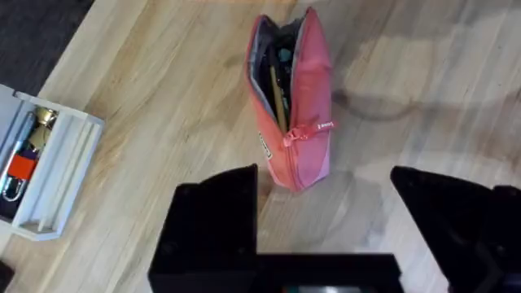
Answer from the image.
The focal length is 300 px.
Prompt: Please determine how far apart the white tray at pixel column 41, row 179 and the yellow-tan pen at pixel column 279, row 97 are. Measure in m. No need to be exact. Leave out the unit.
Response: 0.35

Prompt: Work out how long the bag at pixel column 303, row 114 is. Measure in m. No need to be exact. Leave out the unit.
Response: 0.22

